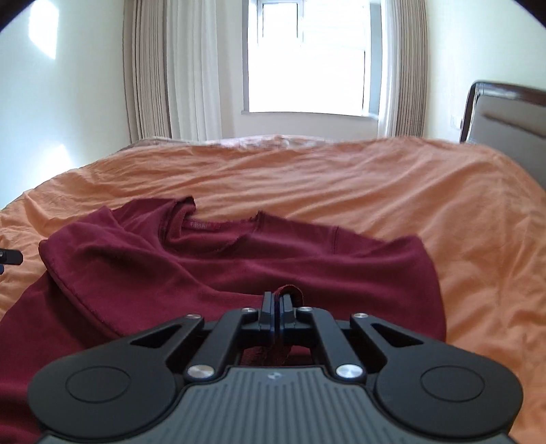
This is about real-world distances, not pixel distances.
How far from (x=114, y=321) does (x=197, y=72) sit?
2.71m

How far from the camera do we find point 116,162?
560 mm

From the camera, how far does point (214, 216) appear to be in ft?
1.24

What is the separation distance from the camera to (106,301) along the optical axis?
0.20m

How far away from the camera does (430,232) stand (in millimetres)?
294

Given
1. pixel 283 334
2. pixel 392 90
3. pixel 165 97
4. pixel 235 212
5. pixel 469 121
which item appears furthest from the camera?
pixel 165 97

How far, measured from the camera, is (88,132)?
1759 mm

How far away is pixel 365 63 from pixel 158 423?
3.52 meters

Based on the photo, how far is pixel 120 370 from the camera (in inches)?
2.00

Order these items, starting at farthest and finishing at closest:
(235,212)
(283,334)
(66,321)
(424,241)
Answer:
(235,212) > (424,241) > (66,321) > (283,334)

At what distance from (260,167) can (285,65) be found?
2.80 m

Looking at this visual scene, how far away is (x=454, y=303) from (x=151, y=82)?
3.05 m

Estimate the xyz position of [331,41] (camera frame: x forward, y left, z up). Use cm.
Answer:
(239.4, -70.4, 245.2)

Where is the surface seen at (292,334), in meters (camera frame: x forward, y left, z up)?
(0.095, -0.007, -0.038)

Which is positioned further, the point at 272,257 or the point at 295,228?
the point at 295,228

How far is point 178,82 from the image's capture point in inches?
86.28

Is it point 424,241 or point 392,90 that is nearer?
point 424,241

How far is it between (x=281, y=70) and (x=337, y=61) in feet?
2.38

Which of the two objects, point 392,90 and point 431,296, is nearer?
point 431,296

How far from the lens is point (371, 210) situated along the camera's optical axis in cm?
38.0

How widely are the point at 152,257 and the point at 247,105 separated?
2584mm

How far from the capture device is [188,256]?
0.30 meters

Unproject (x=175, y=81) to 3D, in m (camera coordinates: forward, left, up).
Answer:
(2.176, 1.075, 1.682)
